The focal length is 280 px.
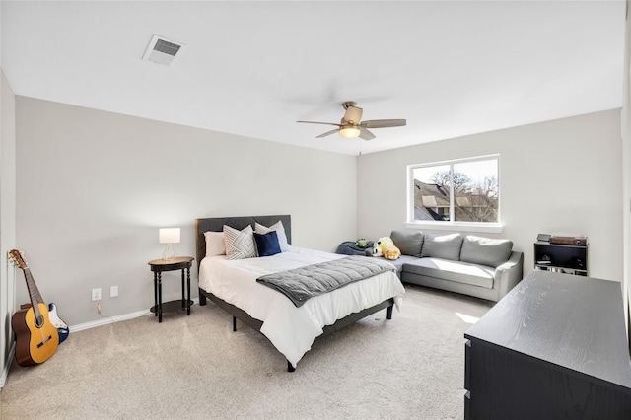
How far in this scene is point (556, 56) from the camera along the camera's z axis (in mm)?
2172

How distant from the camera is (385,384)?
2.13 m

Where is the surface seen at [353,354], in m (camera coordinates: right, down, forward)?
(0.34, 1.31, 2.55)

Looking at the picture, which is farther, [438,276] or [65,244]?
[438,276]

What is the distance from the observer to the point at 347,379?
2.20 metres

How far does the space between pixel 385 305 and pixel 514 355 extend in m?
2.27

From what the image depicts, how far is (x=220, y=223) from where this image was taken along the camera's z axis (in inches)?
162

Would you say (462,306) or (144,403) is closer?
(144,403)

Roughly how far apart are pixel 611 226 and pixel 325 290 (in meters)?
3.66

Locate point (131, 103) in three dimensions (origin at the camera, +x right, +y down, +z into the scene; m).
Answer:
(-1.98, -1.15, 3.04)

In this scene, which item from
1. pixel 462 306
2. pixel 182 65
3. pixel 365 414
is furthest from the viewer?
pixel 462 306

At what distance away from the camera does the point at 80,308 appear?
10.2 ft

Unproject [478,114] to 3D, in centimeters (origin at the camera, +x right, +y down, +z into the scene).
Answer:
(205, -120, 355)

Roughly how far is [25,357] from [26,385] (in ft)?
0.87

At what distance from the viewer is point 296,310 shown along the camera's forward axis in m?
2.28

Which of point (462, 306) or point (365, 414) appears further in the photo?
point (462, 306)

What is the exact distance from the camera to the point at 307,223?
5402 millimetres

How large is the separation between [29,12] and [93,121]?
1.76m

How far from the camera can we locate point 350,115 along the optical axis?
9.53ft

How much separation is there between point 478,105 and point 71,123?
451 centimetres

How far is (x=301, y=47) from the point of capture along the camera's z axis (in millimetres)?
2031

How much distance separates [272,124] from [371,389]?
3.25 meters

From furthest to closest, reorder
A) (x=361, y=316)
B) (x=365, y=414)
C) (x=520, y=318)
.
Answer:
(x=361, y=316) → (x=365, y=414) → (x=520, y=318)
